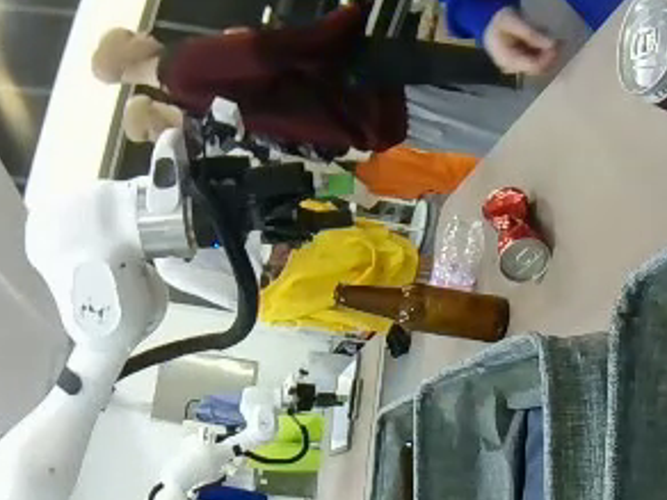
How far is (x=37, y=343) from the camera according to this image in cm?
489.5

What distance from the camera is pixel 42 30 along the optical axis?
16.522 ft

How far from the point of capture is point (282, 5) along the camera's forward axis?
5.686 m

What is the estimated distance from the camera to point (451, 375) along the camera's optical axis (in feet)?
2.329

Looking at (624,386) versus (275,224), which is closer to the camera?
(624,386)

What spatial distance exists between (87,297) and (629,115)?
52.0 cm

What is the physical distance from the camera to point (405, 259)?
292.2cm

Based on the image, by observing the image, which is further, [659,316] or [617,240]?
[617,240]

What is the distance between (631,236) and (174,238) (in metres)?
0.421

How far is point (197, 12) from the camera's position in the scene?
219.79 inches

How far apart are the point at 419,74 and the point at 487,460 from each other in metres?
1.750

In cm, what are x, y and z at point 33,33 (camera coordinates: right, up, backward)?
(-193.2, 141.1, -500.2)

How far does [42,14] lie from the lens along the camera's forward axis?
5.012 m

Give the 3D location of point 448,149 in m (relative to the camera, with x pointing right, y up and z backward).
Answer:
(0.387, 0.346, -2.807)

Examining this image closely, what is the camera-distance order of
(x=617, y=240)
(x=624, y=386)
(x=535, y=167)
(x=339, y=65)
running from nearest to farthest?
(x=624, y=386), (x=617, y=240), (x=535, y=167), (x=339, y=65)

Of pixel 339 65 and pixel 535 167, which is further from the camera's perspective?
pixel 339 65

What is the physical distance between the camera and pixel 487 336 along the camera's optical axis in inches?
35.65

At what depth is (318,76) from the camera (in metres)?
2.171

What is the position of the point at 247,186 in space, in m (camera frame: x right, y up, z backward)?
(-0.083, 0.063, -0.803)

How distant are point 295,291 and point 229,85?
2.709ft

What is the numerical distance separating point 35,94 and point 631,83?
17.335 ft

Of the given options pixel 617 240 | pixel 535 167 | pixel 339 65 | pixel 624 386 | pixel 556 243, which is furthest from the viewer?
pixel 339 65

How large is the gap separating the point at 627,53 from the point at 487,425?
46.6cm
